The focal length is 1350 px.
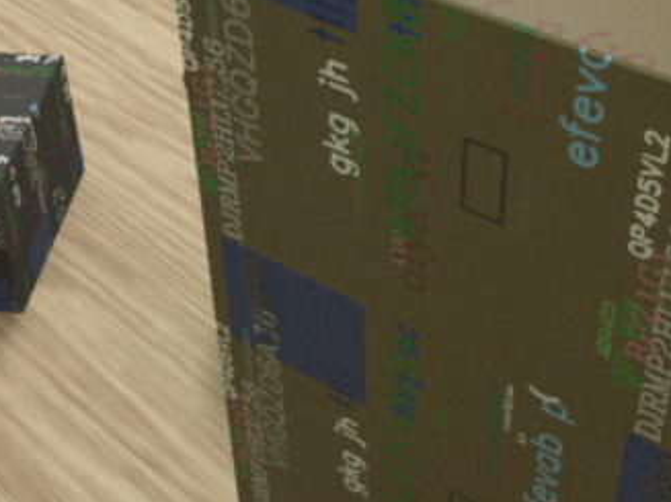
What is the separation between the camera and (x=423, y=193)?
11.97 inches

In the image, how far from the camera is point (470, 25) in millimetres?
267

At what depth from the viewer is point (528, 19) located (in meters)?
0.261

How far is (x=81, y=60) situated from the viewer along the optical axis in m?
0.785

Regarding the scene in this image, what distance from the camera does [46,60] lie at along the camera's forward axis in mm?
655
